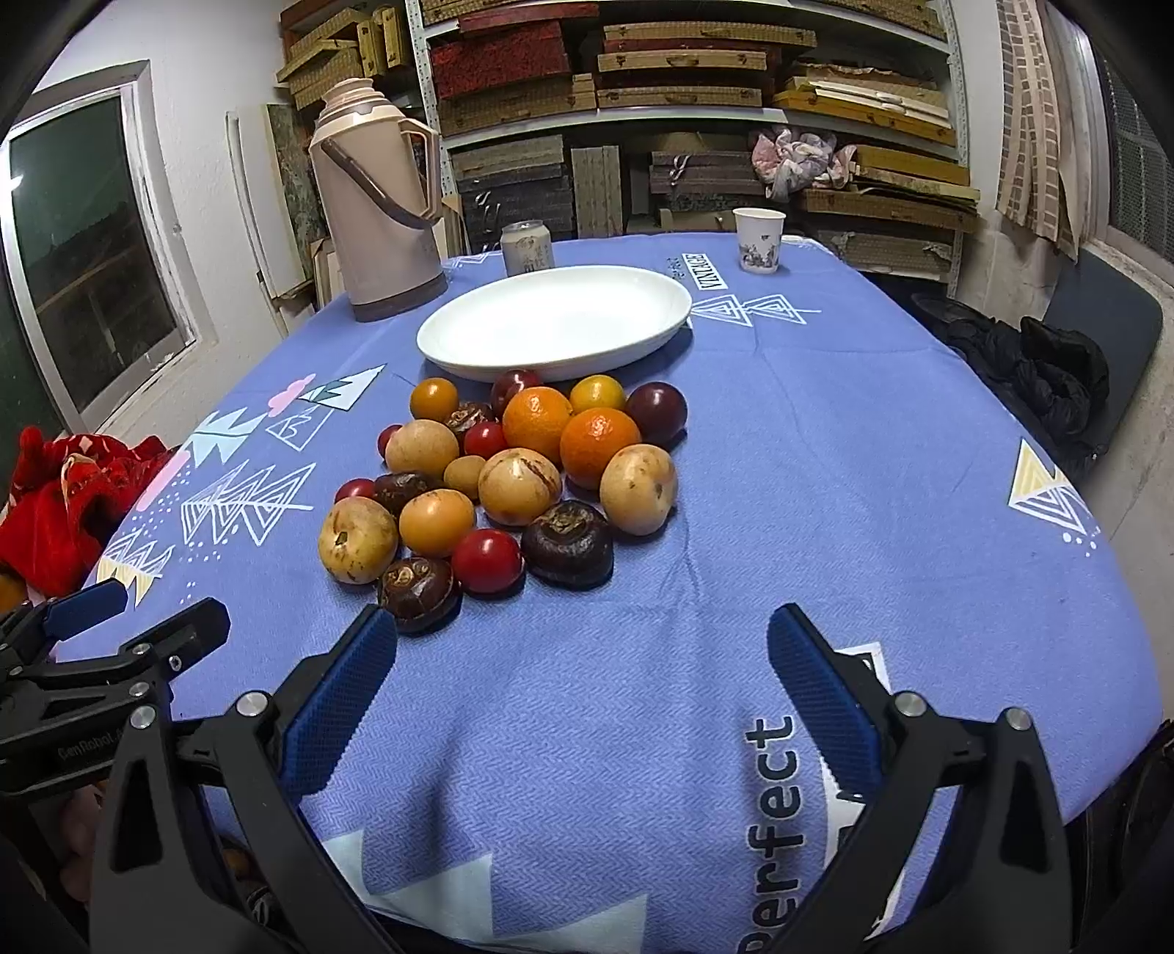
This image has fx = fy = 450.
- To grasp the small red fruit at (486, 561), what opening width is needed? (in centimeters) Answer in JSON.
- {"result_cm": 3.3}
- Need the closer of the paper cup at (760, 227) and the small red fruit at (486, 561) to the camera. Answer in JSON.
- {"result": "small red fruit"}
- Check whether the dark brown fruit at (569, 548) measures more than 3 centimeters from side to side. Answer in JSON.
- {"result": true}
